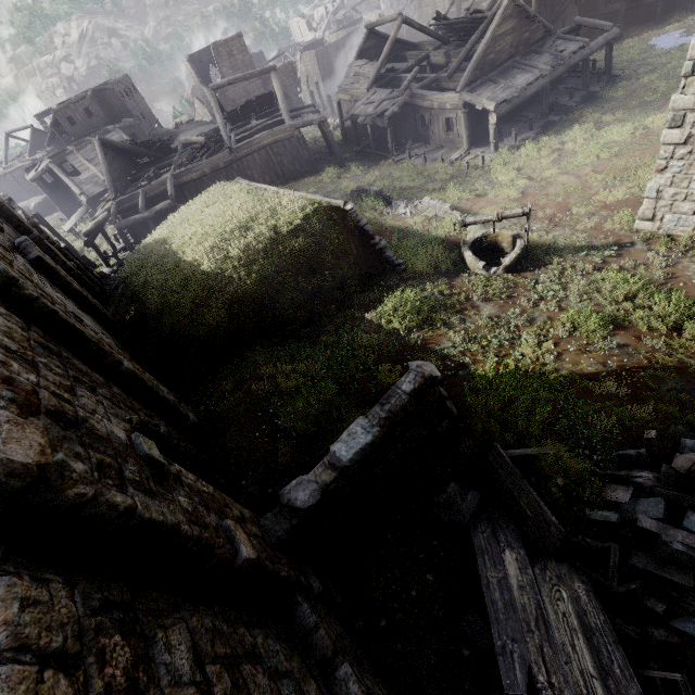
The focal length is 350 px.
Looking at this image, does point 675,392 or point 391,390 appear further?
point 675,392

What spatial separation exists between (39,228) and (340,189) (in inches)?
627

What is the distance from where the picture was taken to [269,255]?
10.9 metres

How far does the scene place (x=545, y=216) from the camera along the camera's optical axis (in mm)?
14633

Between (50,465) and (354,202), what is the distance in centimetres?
1998

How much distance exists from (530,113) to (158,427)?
93.2ft

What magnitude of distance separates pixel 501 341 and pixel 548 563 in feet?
18.0

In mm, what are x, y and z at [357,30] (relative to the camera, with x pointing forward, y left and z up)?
(55156, -1637, 50244)

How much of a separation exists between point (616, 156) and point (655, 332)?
514 inches

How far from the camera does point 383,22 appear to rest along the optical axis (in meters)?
27.1

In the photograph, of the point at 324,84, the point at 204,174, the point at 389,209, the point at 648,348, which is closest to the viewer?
the point at 648,348

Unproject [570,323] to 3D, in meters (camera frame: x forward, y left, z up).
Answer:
(9.14, -5.87, 0.64)

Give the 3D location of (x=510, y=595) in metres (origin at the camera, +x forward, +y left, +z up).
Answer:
(4.75, -2.23, -3.39)

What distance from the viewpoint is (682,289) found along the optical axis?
970 cm

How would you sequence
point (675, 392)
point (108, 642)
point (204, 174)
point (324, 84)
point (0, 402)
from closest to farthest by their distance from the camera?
1. point (108, 642)
2. point (0, 402)
3. point (675, 392)
4. point (204, 174)
5. point (324, 84)

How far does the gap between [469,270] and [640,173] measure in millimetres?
9241

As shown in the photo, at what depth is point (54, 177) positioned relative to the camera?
37312 millimetres

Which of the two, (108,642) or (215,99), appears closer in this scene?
(108,642)

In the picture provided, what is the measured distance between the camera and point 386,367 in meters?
9.17

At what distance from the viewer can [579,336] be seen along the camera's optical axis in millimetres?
8891

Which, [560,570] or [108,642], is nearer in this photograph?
[108,642]

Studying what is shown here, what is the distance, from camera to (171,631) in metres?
2.32

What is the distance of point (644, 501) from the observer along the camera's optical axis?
5.38 metres
